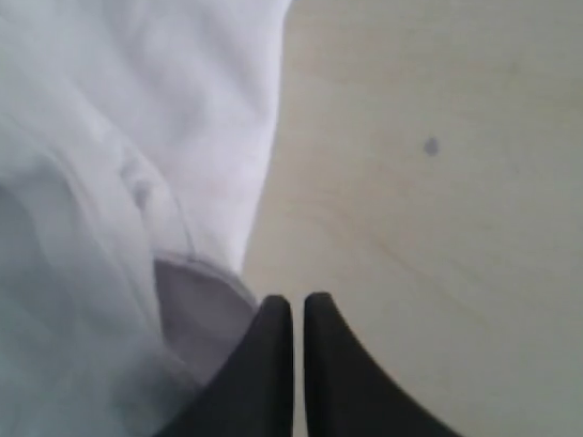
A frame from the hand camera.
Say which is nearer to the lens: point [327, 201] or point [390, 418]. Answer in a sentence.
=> The nearer to the camera, of point [327, 201] and point [390, 418], is point [390, 418].
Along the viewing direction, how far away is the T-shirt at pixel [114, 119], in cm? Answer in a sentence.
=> The distance from the camera to the T-shirt at pixel [114, 119] is 17.3cm.
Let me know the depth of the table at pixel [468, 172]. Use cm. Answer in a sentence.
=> The camera sees the table at pixel [468, 172] at a depth of 15.5cm.
